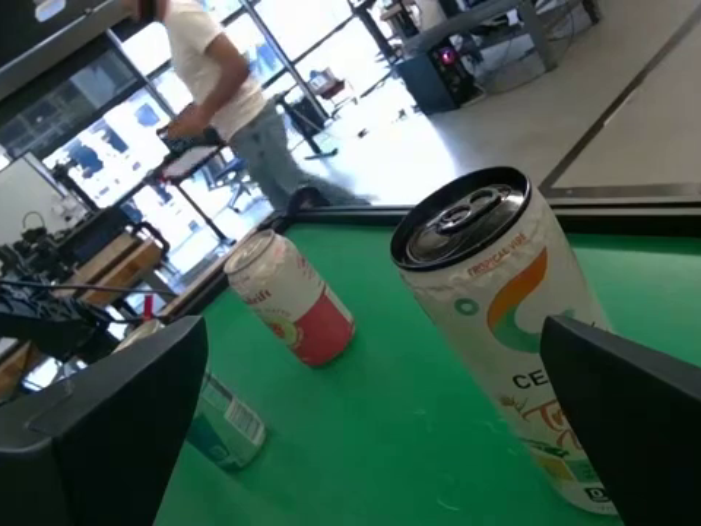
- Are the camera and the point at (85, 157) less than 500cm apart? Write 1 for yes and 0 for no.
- 1
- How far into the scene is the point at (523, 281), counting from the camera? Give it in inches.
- 6.1in.
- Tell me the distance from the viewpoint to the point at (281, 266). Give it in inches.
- 15.8in.
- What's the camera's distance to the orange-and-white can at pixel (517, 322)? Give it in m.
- 0.161m.
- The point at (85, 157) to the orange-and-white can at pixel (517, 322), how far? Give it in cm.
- 419.4cm.
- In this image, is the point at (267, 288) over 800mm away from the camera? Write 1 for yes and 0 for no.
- 0
